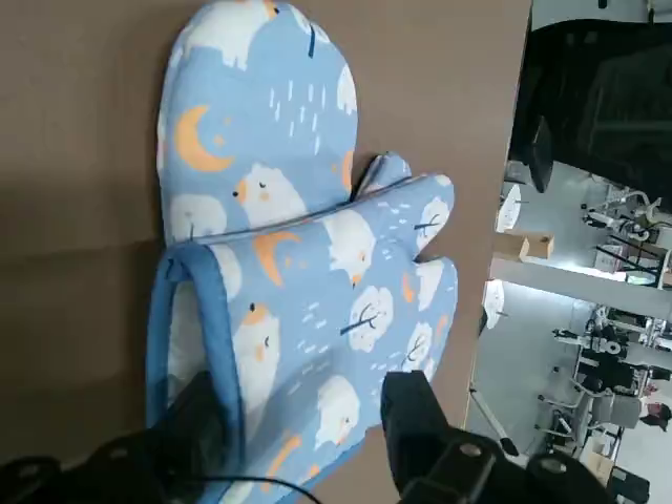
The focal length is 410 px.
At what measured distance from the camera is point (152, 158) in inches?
6.24

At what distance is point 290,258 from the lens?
0.513 ft

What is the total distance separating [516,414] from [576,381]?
2015 mm

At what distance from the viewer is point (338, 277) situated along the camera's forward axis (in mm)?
186

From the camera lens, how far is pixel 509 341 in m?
3.179

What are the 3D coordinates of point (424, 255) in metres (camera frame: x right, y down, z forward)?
(0.070, -0.001, 0.334)

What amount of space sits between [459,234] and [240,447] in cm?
29.0

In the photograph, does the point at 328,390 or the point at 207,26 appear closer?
the point at 207,26

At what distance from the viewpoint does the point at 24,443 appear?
0.145 metres

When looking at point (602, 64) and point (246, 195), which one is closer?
point (246, 195)

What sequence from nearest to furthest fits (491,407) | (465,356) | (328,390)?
(328,390) < (465,356) < (491,407)

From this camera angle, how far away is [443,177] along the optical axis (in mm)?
265

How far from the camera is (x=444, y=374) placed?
415mm

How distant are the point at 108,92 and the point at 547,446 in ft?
19.264

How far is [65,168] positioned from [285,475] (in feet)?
0.493

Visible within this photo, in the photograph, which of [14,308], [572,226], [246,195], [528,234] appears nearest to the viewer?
[14,308]

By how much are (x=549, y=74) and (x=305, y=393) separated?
4.295ft

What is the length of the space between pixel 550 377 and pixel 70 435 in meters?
5.280

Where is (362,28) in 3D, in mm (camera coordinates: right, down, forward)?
(13, -130, 231)

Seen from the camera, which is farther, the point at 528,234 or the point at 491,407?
the point at 491,407

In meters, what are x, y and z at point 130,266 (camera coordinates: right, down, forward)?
(-0.083, 0.004, 0.161)

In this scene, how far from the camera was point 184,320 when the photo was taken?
0.151 meters

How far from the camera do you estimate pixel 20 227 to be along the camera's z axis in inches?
5.18
